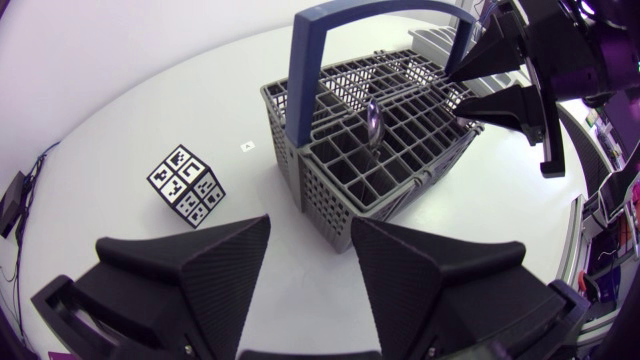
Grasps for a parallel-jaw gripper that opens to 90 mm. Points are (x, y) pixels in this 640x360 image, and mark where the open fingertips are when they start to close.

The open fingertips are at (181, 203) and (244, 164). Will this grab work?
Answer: No

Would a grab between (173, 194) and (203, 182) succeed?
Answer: No

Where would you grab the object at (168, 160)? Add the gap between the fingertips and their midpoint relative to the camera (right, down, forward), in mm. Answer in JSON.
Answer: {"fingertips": [[157, 202], [221, 172]], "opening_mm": 90, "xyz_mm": [-143, 28, 236]}

